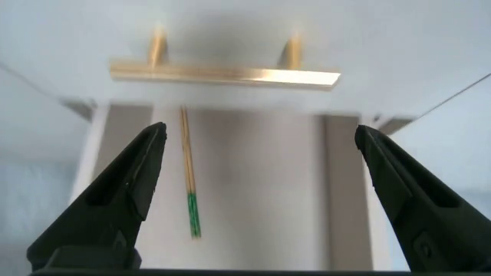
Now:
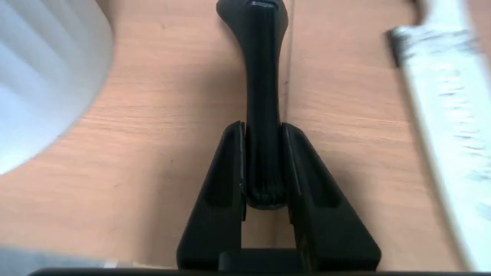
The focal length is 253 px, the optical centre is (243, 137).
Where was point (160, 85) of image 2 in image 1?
out of view
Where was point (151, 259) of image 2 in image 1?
out of view
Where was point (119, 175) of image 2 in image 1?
out of view
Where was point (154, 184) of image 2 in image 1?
out of view
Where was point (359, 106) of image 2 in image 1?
out of view
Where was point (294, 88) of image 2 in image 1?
out of view
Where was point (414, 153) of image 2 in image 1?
out of view
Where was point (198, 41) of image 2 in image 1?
out of view
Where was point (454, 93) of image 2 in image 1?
out of view
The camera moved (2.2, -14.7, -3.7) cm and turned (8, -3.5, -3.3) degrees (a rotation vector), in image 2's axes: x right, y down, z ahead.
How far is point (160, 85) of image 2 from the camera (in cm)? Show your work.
Match in image 1: out of view, so can't triangulate
Estimated depth ≈ 16.3 cm
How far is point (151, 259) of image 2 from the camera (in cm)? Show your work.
Match in image 1: out of view, so can't triangulate
Estimated depth ≈ 11.4 cm
